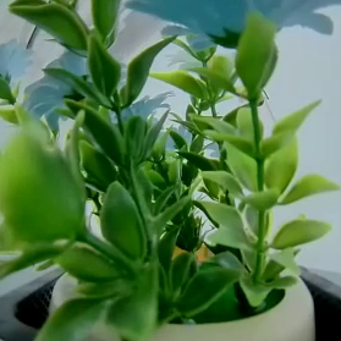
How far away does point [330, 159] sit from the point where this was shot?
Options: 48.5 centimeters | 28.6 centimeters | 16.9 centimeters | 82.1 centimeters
48.5 centimeters
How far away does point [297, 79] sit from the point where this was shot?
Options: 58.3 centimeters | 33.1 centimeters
58.3 centimeters
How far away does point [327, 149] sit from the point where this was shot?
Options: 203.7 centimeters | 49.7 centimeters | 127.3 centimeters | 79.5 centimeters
49.7 centimeters
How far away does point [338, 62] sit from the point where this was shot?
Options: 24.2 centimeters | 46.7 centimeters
46.7 centimeters
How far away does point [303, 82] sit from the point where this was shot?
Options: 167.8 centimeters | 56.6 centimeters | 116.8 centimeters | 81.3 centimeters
56.6 centimeters
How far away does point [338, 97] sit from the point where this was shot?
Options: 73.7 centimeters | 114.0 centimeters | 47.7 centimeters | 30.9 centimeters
47.7 centimeters
